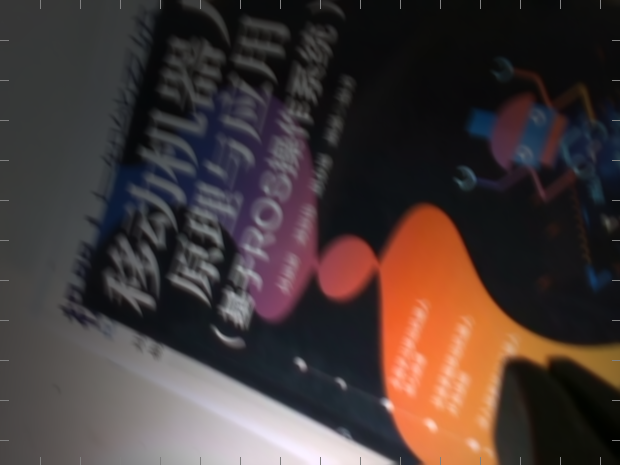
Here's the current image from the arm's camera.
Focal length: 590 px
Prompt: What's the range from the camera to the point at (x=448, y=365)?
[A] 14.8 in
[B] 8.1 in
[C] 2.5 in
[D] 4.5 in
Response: [B] 8.1 in

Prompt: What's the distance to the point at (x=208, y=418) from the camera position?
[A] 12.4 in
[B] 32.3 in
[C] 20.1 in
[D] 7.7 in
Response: [A] 12.4 in

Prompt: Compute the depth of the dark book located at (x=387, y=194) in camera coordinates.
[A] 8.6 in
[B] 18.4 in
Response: [A] 8.6 in

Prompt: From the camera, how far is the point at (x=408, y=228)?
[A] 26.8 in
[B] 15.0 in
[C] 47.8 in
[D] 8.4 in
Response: [D] 8.4 in

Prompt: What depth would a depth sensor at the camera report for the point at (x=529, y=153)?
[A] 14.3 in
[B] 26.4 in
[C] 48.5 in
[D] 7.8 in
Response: [D] 7.8 in

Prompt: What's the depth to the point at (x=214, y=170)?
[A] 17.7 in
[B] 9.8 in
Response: [B] 9.8 in

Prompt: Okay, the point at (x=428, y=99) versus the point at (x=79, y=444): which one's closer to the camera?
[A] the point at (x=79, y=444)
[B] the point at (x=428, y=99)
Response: [B] the point at (x=428, y=99)

